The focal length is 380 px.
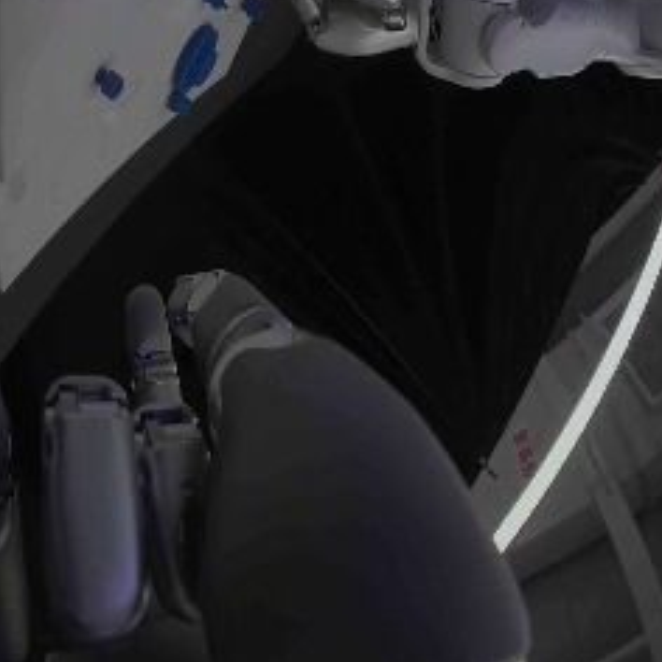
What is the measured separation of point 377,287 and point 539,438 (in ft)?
8.230

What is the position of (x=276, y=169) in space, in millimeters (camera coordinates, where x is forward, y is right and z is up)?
(805, -111, 284)

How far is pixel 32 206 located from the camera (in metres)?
0.187

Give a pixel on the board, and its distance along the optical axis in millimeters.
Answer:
(51, 23), 108 millimeters

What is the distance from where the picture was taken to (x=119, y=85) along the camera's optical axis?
0.567 ft

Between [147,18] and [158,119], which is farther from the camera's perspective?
[158,119]

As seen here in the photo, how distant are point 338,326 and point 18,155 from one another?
2.726 ft

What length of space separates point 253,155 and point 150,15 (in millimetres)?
614

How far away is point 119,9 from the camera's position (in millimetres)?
150

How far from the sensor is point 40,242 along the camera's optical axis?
226 millimetres

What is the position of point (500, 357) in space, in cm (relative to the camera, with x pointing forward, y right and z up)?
(122.7, 57.0, -6.0)

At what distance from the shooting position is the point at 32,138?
136mm

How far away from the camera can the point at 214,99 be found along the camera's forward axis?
50.4cm

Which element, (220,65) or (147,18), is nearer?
(147,18)

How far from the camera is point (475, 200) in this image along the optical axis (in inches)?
39.36

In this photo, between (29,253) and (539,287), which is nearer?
(29,253)

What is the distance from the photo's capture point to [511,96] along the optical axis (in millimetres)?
955

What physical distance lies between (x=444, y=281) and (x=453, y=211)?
152 millimetres
